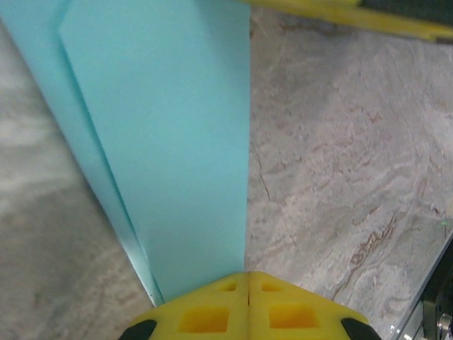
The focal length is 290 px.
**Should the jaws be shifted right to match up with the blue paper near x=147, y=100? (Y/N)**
N.

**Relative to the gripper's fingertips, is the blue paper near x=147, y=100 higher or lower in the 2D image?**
Higher.

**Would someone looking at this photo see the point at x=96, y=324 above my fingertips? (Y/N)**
N.

